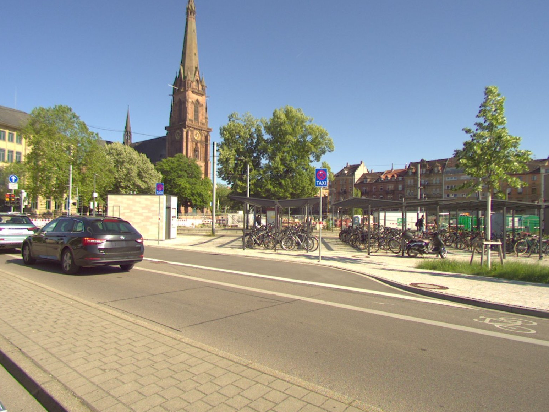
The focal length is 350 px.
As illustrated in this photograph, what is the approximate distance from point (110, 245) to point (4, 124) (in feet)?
264

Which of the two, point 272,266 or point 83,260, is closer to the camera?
point 83,260

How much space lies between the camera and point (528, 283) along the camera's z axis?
30.1 feet

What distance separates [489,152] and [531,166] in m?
1.27

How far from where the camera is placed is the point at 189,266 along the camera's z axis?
36.7 ft

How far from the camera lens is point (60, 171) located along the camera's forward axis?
63.3 meters

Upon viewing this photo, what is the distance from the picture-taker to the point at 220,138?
61188 mm

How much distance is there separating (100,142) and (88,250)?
213 ft

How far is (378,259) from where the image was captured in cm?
1488

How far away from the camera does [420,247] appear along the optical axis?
15.6 m

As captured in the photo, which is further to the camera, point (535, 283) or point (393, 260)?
point (393, 260)

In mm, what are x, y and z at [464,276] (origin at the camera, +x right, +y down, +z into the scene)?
(5346, 1925, 10369)

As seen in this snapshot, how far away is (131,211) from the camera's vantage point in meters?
21.8

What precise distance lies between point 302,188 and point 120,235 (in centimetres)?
5025

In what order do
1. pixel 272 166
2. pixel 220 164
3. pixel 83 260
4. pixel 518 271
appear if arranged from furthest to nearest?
pixel 220 164 > pixel 272 166 > pixel 518 271 > pixel 83 260

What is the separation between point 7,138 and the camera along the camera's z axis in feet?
229

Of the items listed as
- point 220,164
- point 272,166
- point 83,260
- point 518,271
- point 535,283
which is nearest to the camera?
point 83,260

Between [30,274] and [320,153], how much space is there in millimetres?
55857

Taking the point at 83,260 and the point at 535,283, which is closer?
the point at 83,260

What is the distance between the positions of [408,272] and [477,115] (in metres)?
5.58

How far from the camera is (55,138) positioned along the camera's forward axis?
61.0 m

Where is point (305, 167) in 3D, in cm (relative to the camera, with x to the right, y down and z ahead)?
(508, -632, 6018)

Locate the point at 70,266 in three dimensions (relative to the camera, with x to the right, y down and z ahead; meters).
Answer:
(-5.15, 1.49, 8.61)
